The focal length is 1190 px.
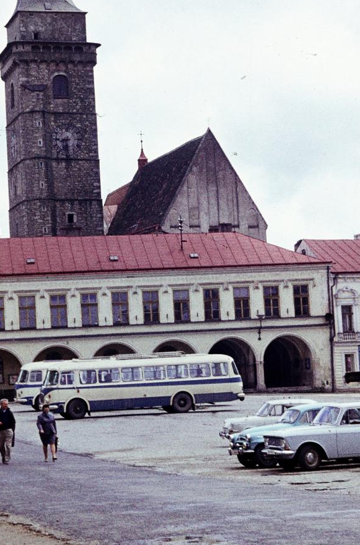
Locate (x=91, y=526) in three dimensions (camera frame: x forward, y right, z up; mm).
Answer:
(15435, -1147, -3284)

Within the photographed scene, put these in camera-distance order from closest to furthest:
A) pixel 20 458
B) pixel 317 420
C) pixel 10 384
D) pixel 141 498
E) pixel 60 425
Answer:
pixel 141 498
pixel 317 420
pixel 20 458
pixel 60 425
pixel 10 384

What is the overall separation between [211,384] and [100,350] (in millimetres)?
20757

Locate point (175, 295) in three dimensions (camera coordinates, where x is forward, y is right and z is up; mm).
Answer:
(72431, -301, -1376)

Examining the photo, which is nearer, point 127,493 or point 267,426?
point 127,493

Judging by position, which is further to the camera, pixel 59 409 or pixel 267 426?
pixel 59 409

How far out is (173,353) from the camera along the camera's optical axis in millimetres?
52603

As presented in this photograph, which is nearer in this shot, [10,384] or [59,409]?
[59,409]

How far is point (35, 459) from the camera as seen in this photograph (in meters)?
29.2

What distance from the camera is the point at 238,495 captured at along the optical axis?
60.7 ft

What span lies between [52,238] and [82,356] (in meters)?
9.20

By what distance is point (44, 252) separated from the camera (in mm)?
73603

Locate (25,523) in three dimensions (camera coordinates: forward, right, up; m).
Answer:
(16.36, -2.12, -3.45)

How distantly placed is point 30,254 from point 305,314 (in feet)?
57.0

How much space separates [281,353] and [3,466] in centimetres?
5104

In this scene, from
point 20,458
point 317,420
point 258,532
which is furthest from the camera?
point 20,458

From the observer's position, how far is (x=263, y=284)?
241ft

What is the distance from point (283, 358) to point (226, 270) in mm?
8005

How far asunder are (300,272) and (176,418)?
97.2 ft

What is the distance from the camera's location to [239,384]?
52.3m

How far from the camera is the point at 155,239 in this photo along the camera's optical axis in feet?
250

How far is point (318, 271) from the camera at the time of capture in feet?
245

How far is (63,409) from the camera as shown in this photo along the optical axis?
4917 centimetres
